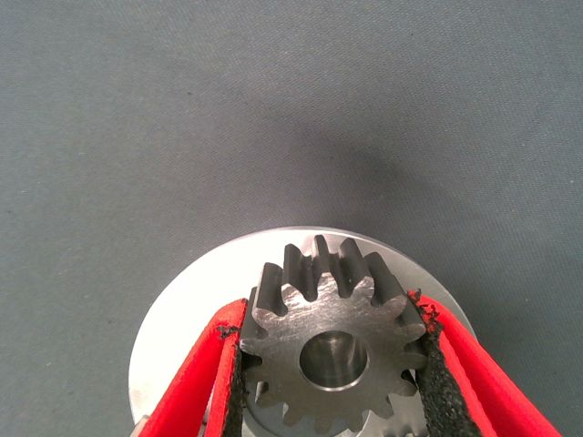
Q: The gear: how wide?
A: 3.9 centimetres
Q: Need the farther of the round silver plate and the gear from the camera.
A: the round silver plate
